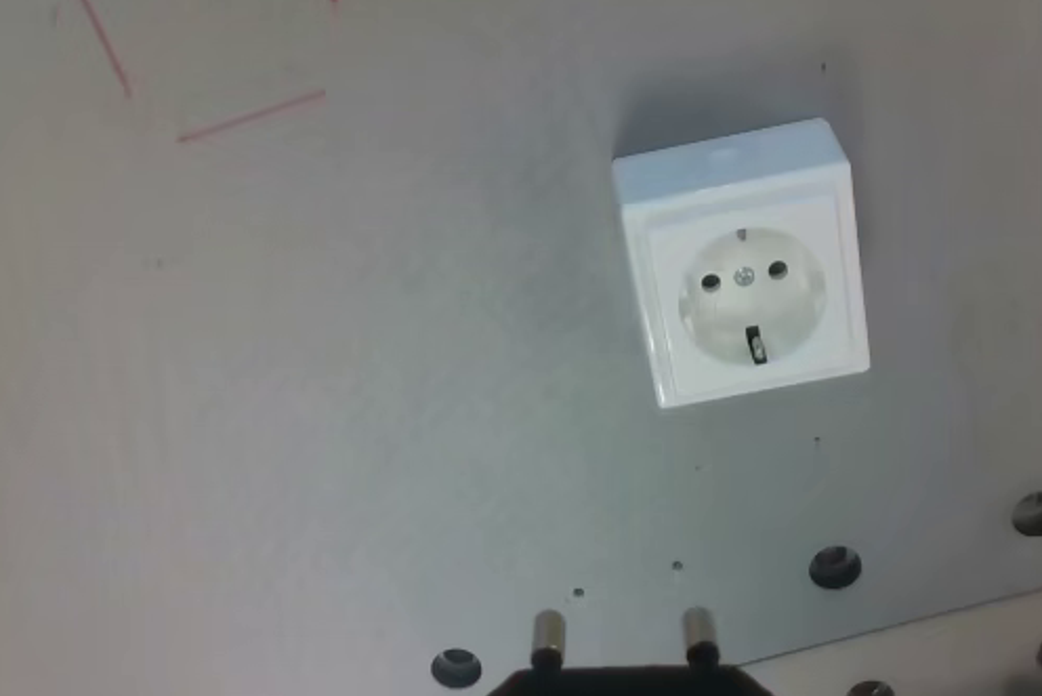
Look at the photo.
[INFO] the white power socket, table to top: 5.1cm
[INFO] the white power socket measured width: 6.0cm
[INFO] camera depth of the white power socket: 35.1cm
